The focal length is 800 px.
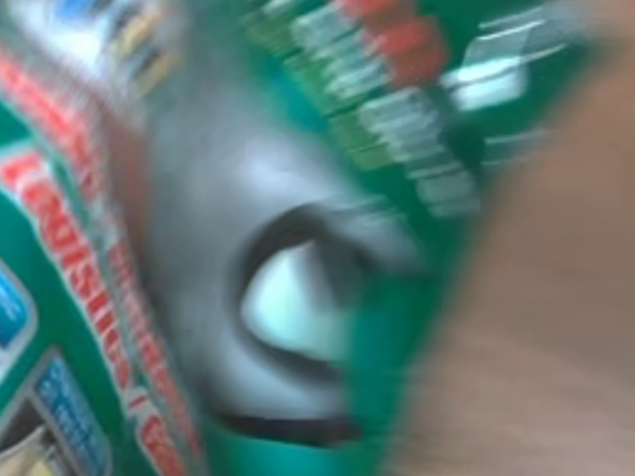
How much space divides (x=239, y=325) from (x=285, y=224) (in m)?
0.034

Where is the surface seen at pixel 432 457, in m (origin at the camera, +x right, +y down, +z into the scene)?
(0.035, 0.069, 0.251)

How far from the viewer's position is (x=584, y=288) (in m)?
0.276

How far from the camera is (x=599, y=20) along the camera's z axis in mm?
291

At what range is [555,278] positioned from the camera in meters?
0.273

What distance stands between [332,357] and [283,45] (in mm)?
97

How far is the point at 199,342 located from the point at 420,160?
0.301 feet

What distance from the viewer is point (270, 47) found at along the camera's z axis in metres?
0.251

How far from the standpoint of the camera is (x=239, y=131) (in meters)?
0.244

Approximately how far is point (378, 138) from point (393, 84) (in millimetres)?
19

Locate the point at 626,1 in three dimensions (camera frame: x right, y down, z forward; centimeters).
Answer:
(10.4, -8.0, 29.6)

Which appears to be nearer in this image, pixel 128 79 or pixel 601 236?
pixel 128 79

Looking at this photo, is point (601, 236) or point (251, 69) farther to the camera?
point (601, 236)

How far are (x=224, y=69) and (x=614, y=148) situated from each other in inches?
5.33

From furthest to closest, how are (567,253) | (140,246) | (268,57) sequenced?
1. (567,253)
2. (268,57)
3. (140,246)

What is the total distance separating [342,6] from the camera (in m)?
0.261

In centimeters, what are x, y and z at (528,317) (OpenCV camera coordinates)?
(6.7, 2.6, 26.8)

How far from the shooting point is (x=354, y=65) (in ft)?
0.853

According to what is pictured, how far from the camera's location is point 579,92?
0.285 metres

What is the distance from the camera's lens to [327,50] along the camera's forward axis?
0.258 metres

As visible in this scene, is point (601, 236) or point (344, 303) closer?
point (344, 303)

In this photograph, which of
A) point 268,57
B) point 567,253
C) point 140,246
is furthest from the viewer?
point 567,253

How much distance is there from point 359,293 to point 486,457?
6.7 centimetres
